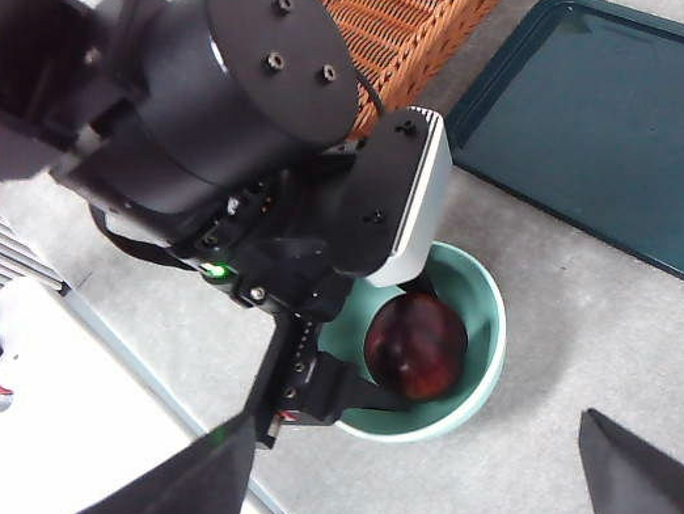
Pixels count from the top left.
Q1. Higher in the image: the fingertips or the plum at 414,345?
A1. the plum at 414,345

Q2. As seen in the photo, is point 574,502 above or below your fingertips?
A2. below

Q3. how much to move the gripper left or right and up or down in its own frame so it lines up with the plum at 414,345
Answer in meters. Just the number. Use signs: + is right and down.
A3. [-0.002, 0.069]

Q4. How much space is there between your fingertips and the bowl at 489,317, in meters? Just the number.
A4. 0.209

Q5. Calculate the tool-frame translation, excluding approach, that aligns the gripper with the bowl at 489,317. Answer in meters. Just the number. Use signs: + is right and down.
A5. [0.040, 0.062]

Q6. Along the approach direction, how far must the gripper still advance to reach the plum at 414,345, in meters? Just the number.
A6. 0.176

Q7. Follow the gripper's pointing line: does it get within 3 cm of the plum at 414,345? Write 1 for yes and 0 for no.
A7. 0

